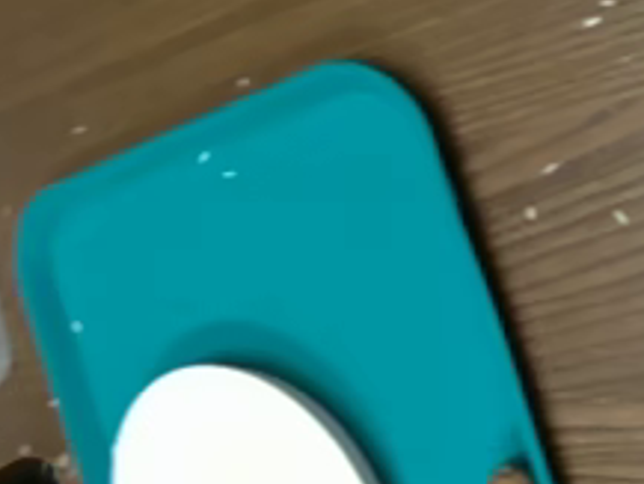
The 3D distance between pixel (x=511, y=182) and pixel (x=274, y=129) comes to 12.8cm.
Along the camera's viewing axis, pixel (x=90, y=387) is 60.5cm out.
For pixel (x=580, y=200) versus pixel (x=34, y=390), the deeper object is pixel (x=34, y=390).
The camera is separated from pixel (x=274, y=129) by 47.3cm.
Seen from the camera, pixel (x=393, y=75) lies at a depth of 42.8cm.
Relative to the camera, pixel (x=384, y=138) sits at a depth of 43.3cm.
